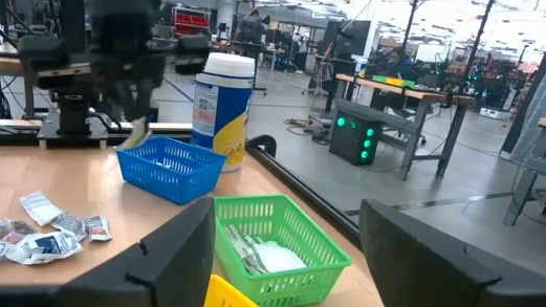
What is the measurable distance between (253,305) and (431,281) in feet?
0.697

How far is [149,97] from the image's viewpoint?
344mm

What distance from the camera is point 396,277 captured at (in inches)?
3.27

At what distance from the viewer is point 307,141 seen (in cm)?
355.3

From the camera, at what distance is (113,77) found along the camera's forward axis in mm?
330

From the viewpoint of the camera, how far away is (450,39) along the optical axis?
161.07 inches

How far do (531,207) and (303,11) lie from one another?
126.68 inches

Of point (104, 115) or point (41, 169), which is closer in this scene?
point (41, 169)

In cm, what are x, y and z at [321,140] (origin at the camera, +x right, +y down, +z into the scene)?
(50.4, -13.2, 366.4)

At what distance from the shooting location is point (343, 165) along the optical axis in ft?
10.137

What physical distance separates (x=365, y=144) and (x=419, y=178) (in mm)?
566

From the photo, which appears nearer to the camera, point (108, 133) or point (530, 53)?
point (108, 133)

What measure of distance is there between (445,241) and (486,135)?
232.99 inches

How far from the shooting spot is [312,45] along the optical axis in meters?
4.567

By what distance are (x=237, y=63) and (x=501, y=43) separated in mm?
4857

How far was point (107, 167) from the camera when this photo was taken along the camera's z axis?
0.601m

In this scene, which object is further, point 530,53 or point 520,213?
point 530,53

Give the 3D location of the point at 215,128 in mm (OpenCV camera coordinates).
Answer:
(-107, -46, 627)

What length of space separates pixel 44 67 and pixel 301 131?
3.604 metres

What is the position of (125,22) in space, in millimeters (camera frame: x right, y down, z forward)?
(-141, -125, 318)

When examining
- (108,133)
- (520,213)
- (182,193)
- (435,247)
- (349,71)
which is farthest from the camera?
(349,71)

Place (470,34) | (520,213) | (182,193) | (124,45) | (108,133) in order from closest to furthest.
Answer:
(124,45) < (182,193) < (108,133) < (520,213) < (470,34)

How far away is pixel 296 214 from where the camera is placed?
1.414 feet
